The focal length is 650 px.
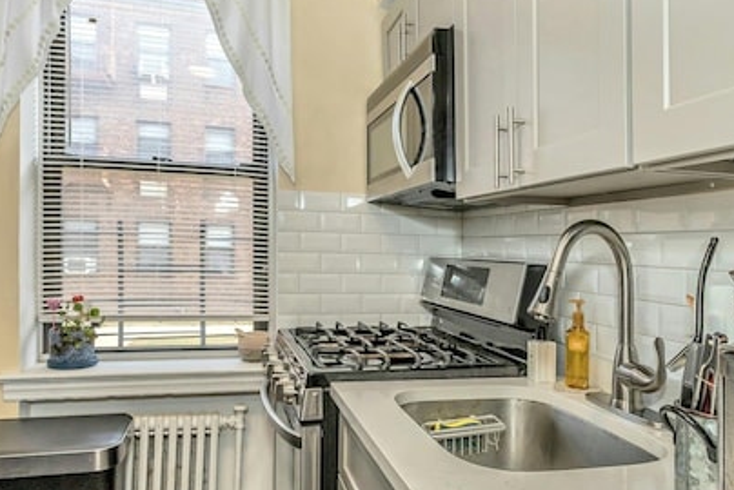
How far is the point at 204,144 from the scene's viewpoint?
107 inches

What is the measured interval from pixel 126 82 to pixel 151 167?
343mm

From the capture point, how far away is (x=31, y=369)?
8.15 feet

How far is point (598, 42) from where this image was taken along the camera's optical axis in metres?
1.14

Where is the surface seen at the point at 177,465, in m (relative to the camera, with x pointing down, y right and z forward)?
(0.84, -0.71, 2.52)

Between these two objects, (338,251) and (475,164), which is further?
(338,251)

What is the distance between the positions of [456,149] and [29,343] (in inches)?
69.2

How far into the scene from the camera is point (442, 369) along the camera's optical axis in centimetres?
176

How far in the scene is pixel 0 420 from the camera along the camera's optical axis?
225cm

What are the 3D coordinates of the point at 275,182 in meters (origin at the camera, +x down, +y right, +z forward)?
(-0.25, -0.36, 2.68)

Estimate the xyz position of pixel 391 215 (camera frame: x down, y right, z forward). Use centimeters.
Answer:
(-12, 11, 272)

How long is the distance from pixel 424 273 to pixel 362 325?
1.19ft

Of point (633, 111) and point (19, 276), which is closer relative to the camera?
point (633, 111)

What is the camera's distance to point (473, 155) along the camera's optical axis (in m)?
1.71

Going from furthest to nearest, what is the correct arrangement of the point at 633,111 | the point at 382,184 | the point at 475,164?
the point at 382,184
the point at 475,164
the point at 633,111

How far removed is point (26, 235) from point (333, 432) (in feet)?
5.01

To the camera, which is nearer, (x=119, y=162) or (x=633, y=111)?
(x=633, y=111)

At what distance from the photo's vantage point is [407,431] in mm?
1248

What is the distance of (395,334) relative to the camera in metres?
2.38

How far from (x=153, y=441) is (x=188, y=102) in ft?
4.38

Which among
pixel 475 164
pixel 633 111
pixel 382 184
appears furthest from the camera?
pixel 382 184

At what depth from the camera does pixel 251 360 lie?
2.64m

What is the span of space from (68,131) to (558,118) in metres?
2.03
